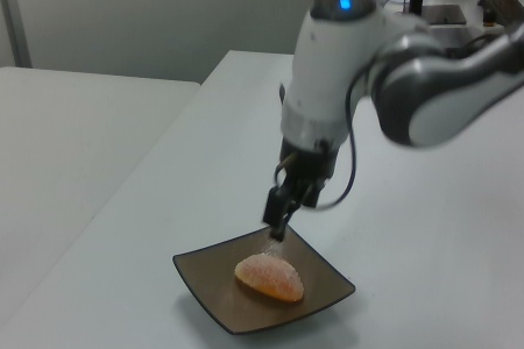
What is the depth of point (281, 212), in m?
0.940
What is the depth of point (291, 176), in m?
0.936
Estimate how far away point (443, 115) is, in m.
0.755
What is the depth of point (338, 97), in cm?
83.0
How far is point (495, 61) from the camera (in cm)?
73.7
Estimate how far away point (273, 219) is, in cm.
96.5
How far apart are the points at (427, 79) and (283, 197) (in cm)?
24.8
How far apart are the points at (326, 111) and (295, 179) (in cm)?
12.1
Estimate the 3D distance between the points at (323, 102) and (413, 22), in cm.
13.7
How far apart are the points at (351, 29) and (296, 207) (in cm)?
27.0
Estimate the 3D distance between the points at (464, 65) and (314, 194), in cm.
33.1
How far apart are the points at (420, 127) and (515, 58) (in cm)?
11.5
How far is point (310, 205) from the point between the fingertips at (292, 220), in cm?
4.3
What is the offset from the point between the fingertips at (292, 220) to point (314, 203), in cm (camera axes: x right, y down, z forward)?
3.5, -2.6, 1.2
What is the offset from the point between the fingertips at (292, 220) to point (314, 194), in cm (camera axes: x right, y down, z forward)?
3.3, -3.8, 0.2
